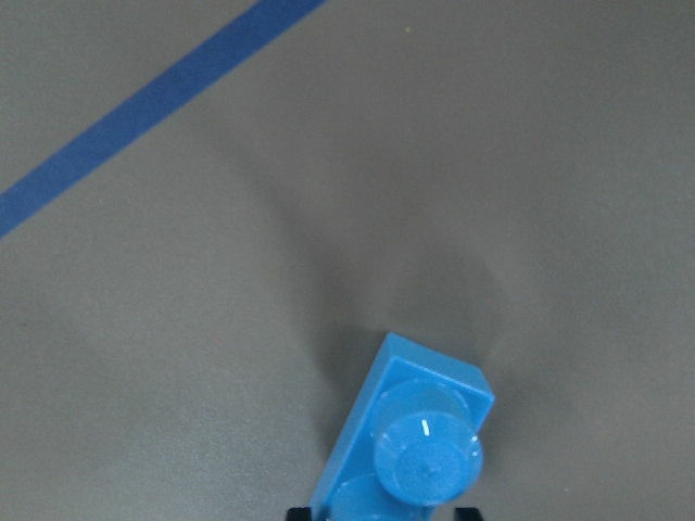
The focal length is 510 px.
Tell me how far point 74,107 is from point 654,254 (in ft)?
0.57

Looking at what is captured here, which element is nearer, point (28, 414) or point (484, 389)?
point (484, 389)

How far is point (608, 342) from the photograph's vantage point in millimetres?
155

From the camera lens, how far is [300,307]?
0.512 ft

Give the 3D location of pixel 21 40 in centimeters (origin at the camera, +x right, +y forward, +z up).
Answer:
(-9.1, 14.0, 6.2)

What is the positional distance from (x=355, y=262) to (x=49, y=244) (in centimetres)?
9.4

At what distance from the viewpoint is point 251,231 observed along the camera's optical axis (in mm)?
151

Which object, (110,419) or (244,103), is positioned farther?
(110,419)

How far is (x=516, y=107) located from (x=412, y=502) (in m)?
0.11

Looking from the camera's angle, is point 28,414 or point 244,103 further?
point 28,414

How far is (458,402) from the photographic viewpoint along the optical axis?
0.14 m

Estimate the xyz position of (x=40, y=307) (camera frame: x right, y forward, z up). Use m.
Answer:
(-0.097, 0.159, -0.014)

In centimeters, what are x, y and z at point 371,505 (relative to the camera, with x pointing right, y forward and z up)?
(0.6, 13.8, -6.6)

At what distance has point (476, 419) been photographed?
0.15m

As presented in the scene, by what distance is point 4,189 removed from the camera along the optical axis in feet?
0.49

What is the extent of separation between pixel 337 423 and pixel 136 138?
4.23 inches

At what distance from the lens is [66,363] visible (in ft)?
0.54

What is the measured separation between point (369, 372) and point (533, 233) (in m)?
0.07

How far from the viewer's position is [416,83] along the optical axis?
0.14 meters

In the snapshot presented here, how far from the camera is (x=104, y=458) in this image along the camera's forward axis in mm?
171

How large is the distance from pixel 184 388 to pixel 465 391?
89 millimetres
